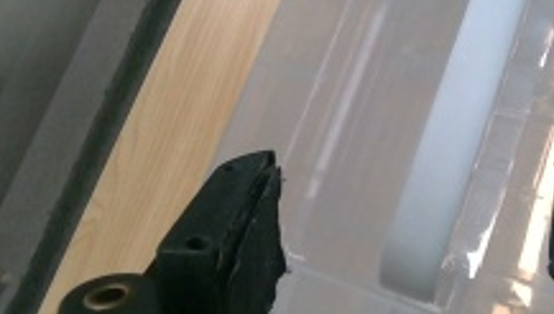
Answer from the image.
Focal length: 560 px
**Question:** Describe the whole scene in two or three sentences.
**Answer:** A close-up, slightly blurry view shows a black gripper part at the bottom, near a clear plastic container. A long white shape is visible on the right side. To the left are a light wood-grain surface and a dark grey edge.

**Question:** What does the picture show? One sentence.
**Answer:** A black gripper finger is seen over a clear plastic container with a white strip-like object, on a light wood-grain surface.

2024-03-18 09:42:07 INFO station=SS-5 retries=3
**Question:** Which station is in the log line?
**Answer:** SS-5

**Question:** Can you tell how far the point at (476, 72) is from the camera (mm)? Format: JSON
**Answer:** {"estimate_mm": 113}

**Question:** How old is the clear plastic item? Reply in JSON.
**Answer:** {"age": null, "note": "can't tell from the photo"}

**Question:** The spot at pixel (305, 241) closer than 500 millimeters to the lens? Format: JSON
**Answer:** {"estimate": true}

